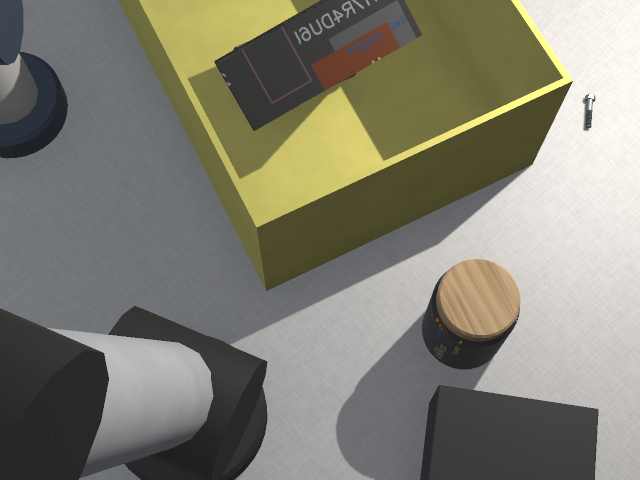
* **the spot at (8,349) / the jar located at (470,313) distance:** 54 centimetres
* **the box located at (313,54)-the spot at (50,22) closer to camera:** the box located at (313,54)
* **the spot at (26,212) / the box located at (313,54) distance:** 34 centimetres
